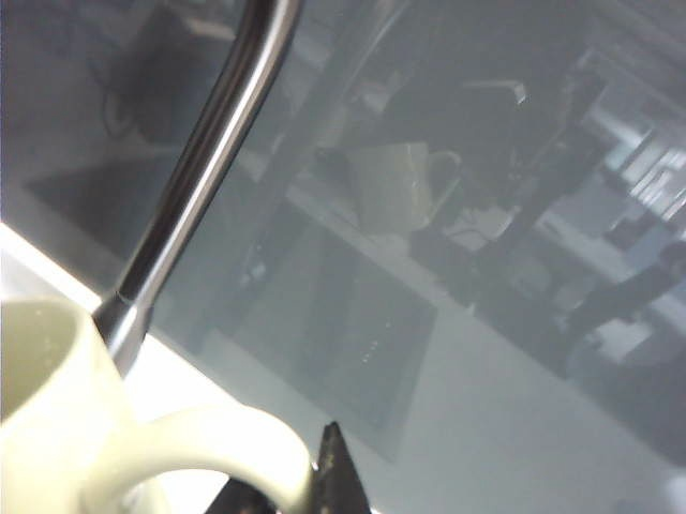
[INFO] closest to lens, the spot at x=255, y=337 or the spot at x=230, y=157: the spot at x=230, y=157
[INFO] extra depth of the spot at x=518, y=451 over the spot at x=606, y=73: 85 millimetres
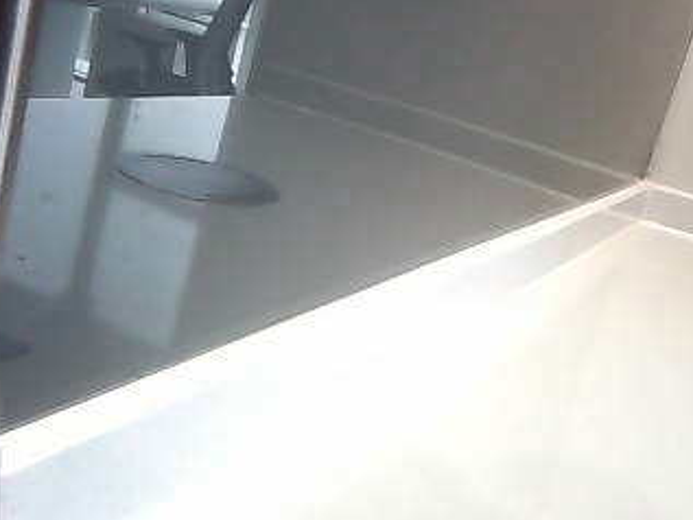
[INFO] closest to lens, the spot at x=95, y=230 or the spot at x=600, y=420: the spot at x=95, y=230
[INFO] extra depth of the spot at x=576, y=53 over the spot at x=171, y=278: 394 millimetres
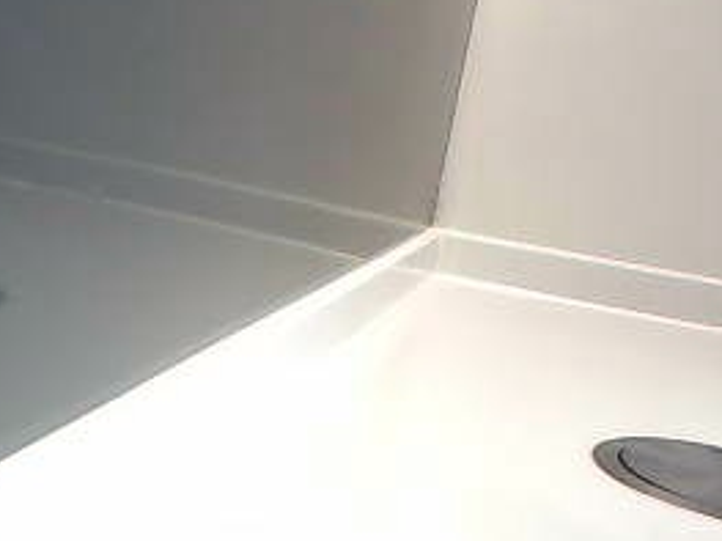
[INFO] closest to lens, the spot at x=473, y=223 or the spot at x=89, y=295: the spot at x=89, y=295
